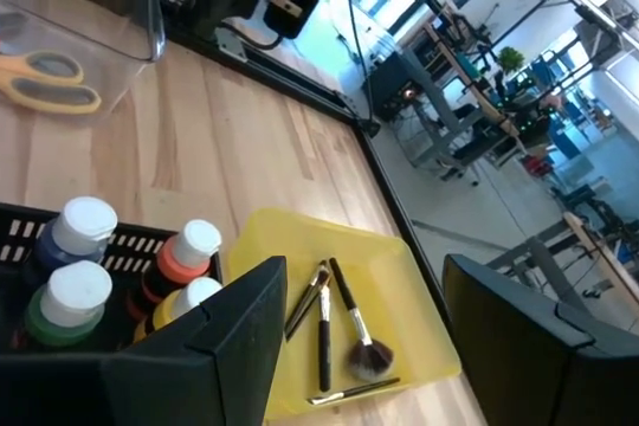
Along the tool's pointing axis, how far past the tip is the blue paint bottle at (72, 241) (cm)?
roughly 9.2 cm
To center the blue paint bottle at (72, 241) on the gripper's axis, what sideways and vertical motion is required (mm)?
154 mm left, 33 mm down
